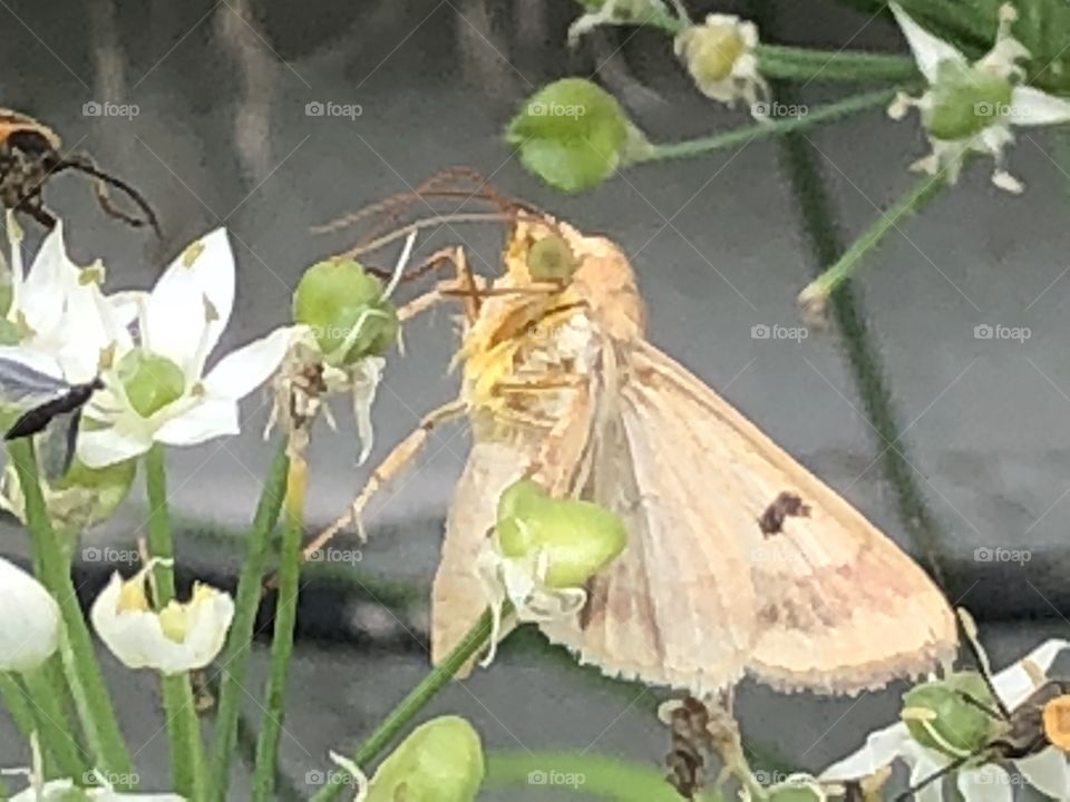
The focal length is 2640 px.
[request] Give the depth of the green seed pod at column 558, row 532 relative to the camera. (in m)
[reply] 0.088 metres
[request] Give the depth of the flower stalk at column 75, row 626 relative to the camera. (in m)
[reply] 0.089 metres
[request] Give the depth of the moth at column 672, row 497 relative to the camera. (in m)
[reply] 0.104 metres
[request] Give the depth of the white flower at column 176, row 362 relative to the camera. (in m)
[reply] 0.094 metres
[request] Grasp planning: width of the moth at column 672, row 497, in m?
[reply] 0.015 metres
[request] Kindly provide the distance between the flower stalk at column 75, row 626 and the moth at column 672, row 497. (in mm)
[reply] 26 millimetres
